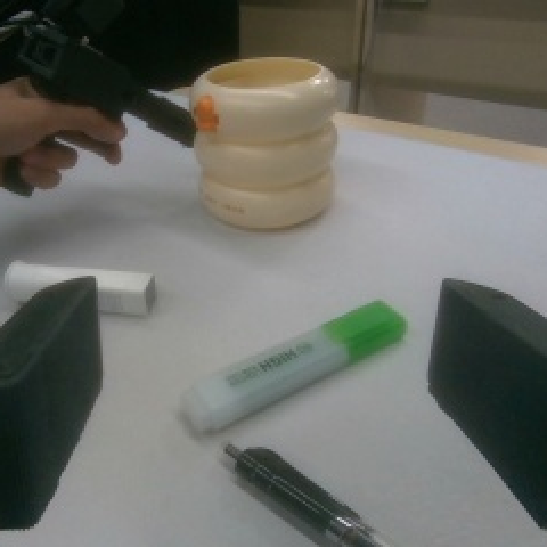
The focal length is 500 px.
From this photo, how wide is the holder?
~0.096 meters.
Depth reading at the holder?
~0.314 meters.
